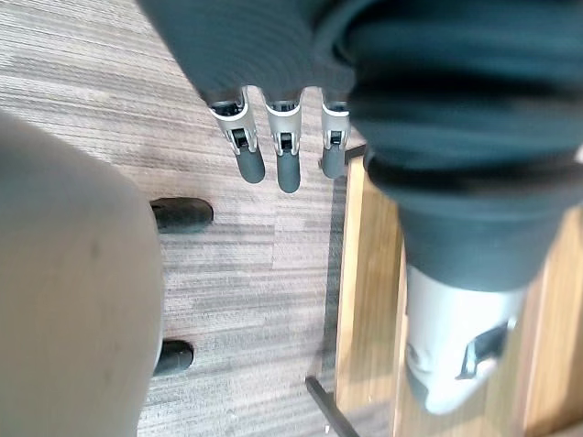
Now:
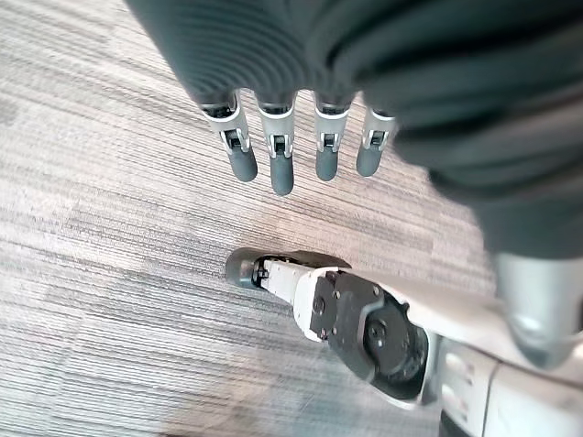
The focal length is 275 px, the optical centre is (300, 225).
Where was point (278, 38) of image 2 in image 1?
on the gripper
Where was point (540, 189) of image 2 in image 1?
on the gripper
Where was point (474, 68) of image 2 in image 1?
on the gripper
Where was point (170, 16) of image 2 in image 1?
on the gripper
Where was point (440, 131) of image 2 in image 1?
on the gripper
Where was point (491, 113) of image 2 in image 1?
on the gripper
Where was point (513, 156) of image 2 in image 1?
on the gripper
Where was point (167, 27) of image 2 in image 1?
on the gripper
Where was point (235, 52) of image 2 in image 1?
on the gripper
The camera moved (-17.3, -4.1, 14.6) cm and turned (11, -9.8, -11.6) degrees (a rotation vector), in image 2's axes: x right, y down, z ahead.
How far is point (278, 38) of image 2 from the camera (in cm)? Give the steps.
In image 1: it moves with the camera, so can't triangulate
Depth by eye ≈ 5.5 cm
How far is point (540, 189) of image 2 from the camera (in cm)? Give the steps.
In image 1: it moves with the camera, so can't triangulate
Depth by eye ≈ 5.6 cm
